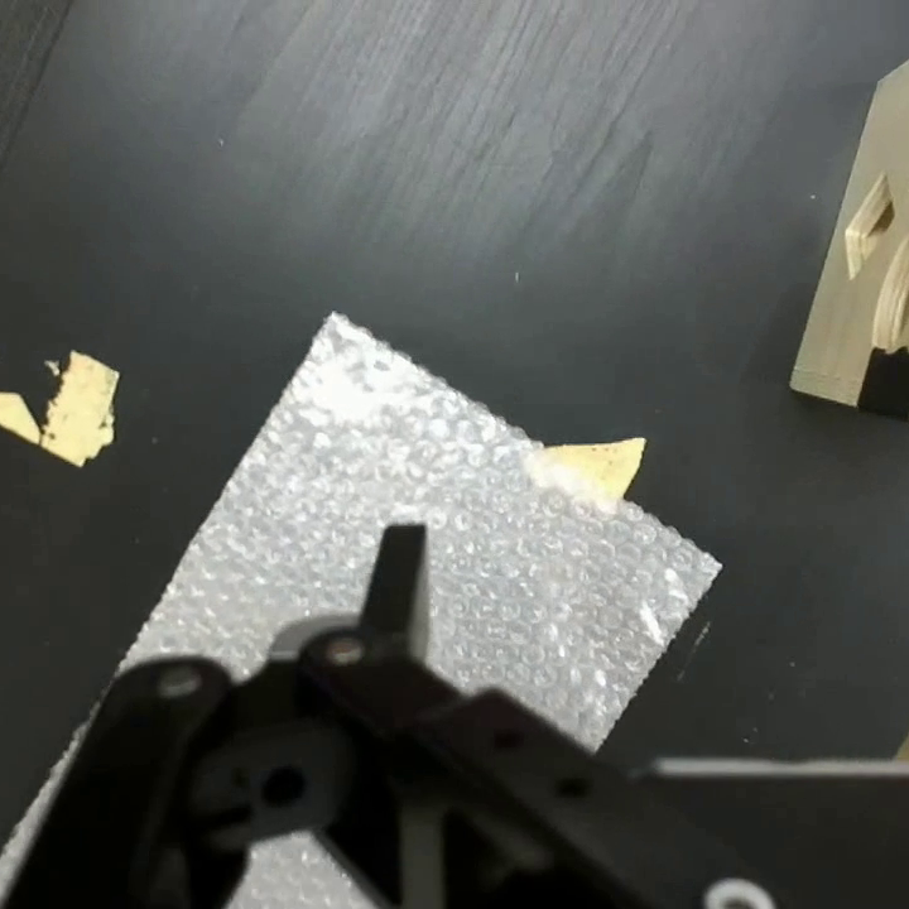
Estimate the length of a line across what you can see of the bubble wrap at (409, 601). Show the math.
True size ≈ 21.5 cm
Edge pixels: (226, 487), (610, 727)
Apparent size = sqrt((610 - 226)^2 + (727 - 487)^2) = 453 px
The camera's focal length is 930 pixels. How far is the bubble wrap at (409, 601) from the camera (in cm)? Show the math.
Distance from the camera = focal length * true size / apparent size = 930 * 21.5 / 453 = 44.1 cm
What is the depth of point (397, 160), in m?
0.419
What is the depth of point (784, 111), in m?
0.416
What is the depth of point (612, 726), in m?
0.451
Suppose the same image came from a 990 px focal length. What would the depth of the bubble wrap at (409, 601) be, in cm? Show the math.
Distance from the camera = focal length * true size / apparent size = 990 * 21.5 / 453 = 47.0 cm
